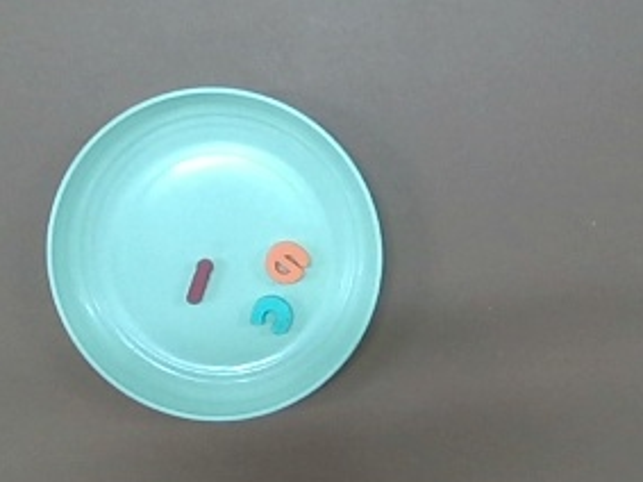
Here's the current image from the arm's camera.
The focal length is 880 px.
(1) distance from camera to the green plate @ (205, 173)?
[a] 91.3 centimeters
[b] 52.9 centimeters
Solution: [b] 52.9 centimeters
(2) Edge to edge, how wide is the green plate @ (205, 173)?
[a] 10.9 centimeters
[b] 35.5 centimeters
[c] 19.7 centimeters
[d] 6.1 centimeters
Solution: [c] 19.7 centimeters
